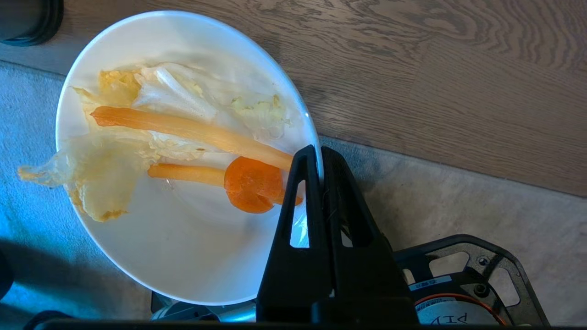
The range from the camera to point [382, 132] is 0.69 metres.
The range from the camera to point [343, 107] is 0.67 metres.
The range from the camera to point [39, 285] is 1.02 metres.
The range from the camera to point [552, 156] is 0.70 metres.
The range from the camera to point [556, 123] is 0.66 metres.
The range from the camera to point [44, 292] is 1.04 metres.
